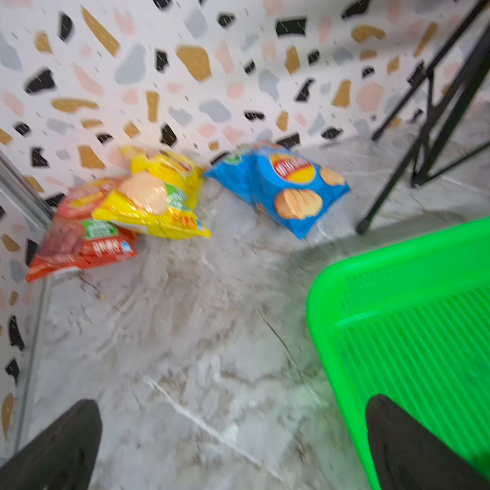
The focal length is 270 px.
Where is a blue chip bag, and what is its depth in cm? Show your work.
Pixel: (292, 189)
Endpoints: (236, 151), (326, 211)
Apparent size = sqrt((326 - 236)**2 + (211 - 151)**2) = 108 px
Real size ~ 16.9 cm
Distance = focal length * real size / apparent size = 270 * 16.9 / 108 = 42.2 cm
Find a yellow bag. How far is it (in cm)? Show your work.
Pixel: (151, 205)
Endpoints: (149, 234), (166, 152)
Apparent size = sqrt((166 - 149)**2 + (234 - 152)**2) = 84 px
Real size ~ 12.6 cm
Distance = focal length * real size / apparent size = 270 * 12.6 / 84 = 40.5 cm
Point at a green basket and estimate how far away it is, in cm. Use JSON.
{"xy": [475, 320], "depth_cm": 35.0}
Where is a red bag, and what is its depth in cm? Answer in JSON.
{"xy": [85, 242], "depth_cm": 39.4}
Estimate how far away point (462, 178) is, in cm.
48.0
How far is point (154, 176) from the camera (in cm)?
39.9
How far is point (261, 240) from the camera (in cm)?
45.1
